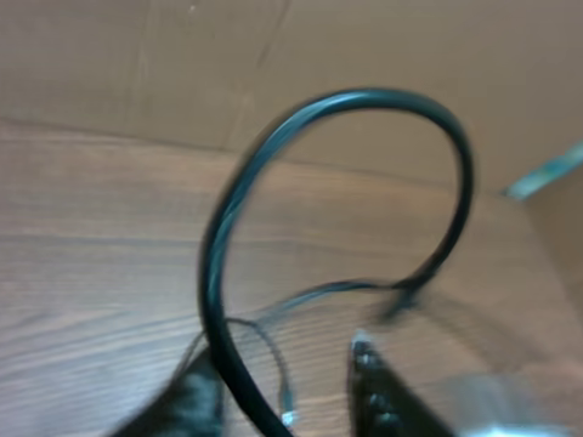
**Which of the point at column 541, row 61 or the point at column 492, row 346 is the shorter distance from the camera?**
the point at column 541, row 61

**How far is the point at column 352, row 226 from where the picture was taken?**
~0.666m

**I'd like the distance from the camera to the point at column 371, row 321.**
~0.584m

